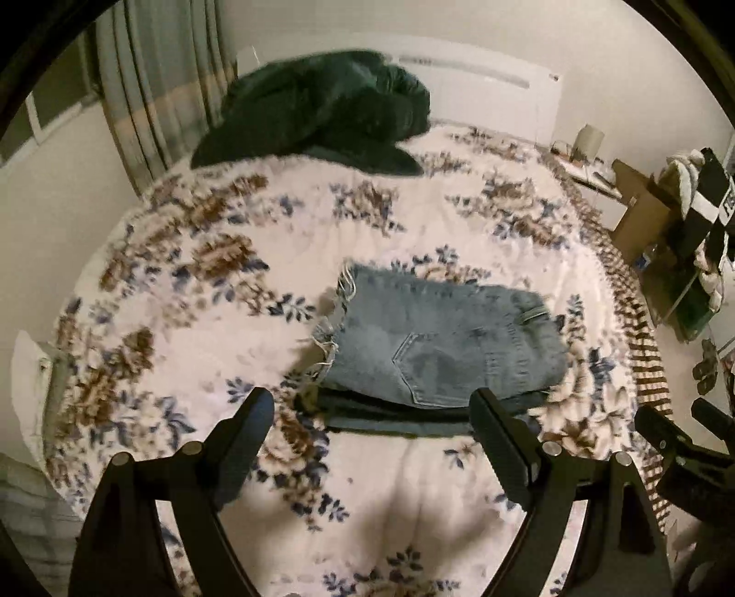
I need to know which of the floral bedspread at pixel 193,294 and pixel 434,540 is farther from the camera.
floral bedspread at pixel 193,294
Pixel 228,188 — depth, in centimetres? Leave out the unit.
71.6
How far back from the lens is pixel 241,365, in centimetres? Leave out the unit.
42.4
Now determine: pixel 382,114 or pixel 456,496, which is farther from the camera?
pixel 382,114
Check whether the distance from the camera to pixel 325,502 exceeds 42 centimeters.
no
does the camera sit more than 10 centimeters from pixel 268,492
yes
Estimate how far pixel 434,540 lies from the floral bedspread at pixel 193,294 in the physical scene. I need it in centimetres. Leave out the unit.
61.5
